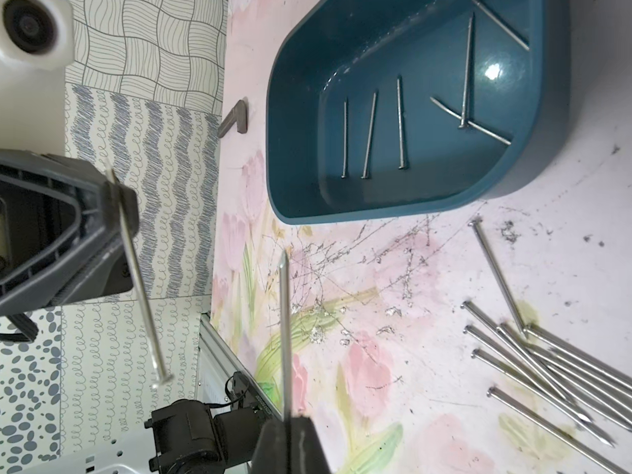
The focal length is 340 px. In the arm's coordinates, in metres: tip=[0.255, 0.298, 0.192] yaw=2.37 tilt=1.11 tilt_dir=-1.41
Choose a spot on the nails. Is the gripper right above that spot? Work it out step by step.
Nails: pixel (566, 377)
Spot straight below the gripper: (565, 361)
Gap right in the image ≈ 0.000 m
Gap up in the image ≈ -0.008 m
Image right, in the arm's axes = (cos(yaw), sin(yaw)) = (cos(2.37), sin(2.37)) = (-0.717, 0.697)
Image up, in the arm's axes = (-sin(yaw), cos(yaw)) = (-0.697, -0.717)
Move = gap right × image right + gap up × image up = 0.000 × (-0.717, 0.697) + (-0.008) × (-0.697, -0.717) = (0.006, 0.006) m
New position = tip + move = (0.255, 0.298) + (0.006, 0.006) = (0.261, 0.304) m
Length of the move = √(0.006² + 0.006²) = 0.008 m
Lined up (within 0.02 m)? 0.008 < 0.02, so yes
